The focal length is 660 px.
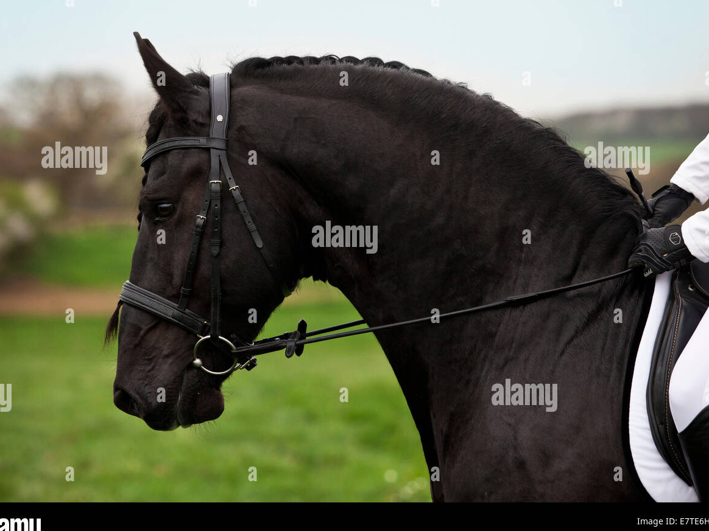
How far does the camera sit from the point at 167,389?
120 inches

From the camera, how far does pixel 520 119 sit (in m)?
3.06

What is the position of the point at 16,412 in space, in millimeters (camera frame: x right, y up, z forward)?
(-6725, -2929, 13081)

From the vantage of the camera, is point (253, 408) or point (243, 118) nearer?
point (243, 118)

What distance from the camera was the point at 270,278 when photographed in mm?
3020

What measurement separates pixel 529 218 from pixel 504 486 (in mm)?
1144

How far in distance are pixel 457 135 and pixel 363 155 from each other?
0.44 meters

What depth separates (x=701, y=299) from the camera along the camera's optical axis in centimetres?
274

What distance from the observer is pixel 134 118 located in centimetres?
370

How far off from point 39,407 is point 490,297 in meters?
12.6

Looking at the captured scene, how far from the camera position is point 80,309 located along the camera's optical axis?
20.9 meters

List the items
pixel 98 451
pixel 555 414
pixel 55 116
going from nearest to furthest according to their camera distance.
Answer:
1. pixel 555 414
2. pixel 98 451
3. pixel 55 116

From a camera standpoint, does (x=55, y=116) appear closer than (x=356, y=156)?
No

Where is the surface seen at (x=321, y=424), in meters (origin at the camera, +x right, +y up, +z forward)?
(-0.59, -2.84, 11.77)

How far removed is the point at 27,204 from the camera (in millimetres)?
20556

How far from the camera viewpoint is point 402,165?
2.97 meters

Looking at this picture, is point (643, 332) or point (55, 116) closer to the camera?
point (643, 332)

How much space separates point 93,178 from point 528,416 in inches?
830

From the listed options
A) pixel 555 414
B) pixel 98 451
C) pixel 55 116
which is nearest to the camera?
pixel 555 414

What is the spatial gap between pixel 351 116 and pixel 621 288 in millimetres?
1405

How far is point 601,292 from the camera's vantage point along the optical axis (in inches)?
113

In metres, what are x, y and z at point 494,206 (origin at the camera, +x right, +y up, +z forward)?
(0.62, 0.26, 2.94)

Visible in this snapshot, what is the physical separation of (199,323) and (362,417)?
9327mm
